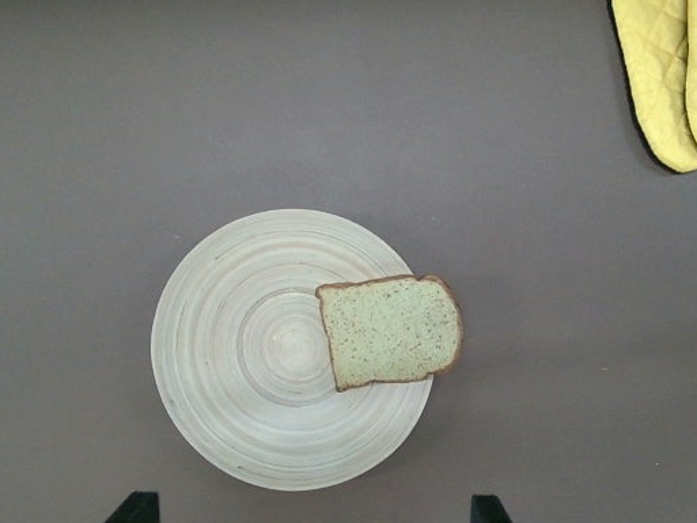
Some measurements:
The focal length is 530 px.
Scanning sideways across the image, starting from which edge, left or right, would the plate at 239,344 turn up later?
right
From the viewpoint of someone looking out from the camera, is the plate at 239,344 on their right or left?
left
